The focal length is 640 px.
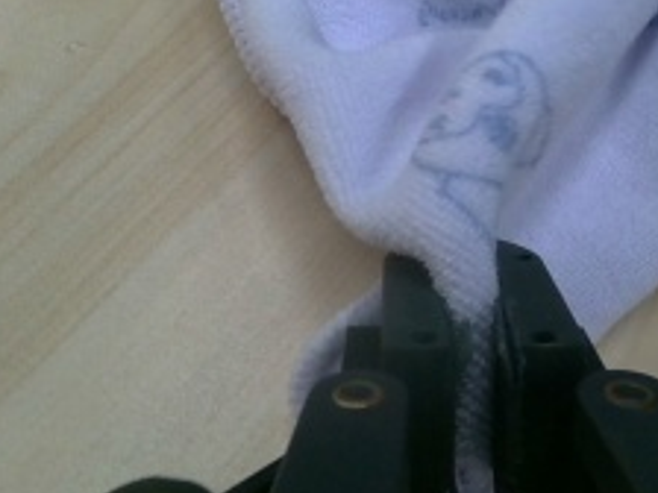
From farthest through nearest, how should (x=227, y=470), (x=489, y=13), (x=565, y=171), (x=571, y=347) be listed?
(x=489, y=13), (x=565, y=171), (x=227, y=470), (x=571, y=347)

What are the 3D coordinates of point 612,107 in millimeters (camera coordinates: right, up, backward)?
(65, 32, -139)

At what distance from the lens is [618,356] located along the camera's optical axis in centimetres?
10.5

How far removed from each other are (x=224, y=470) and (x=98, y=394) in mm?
25

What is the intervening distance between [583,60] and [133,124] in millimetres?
88

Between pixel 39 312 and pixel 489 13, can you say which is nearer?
pixel 39 312

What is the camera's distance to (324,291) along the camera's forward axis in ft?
0.397

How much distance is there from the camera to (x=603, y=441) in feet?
0.197

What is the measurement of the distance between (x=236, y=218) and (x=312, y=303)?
23 millimetres

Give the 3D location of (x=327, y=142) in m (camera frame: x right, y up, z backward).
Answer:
(0.000, 0.018, -0.110)

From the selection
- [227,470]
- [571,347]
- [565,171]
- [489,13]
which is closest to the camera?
[571,347]

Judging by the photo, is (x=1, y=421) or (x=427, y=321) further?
(x=1, y=421)

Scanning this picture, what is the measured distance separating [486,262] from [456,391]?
0.021m

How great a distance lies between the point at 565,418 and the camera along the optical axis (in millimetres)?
73

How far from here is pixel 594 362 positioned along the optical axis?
0.242 ft

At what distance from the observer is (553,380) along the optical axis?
73 millimetres

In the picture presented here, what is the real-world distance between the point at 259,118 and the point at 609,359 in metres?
0.081

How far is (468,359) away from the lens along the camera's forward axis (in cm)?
8.8

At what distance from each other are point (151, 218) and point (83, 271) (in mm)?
15

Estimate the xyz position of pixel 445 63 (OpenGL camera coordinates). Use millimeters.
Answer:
(25, 39, -133)

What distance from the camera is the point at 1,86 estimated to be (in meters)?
0.134

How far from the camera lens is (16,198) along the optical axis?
124 mm

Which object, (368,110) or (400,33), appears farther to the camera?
(400,33)
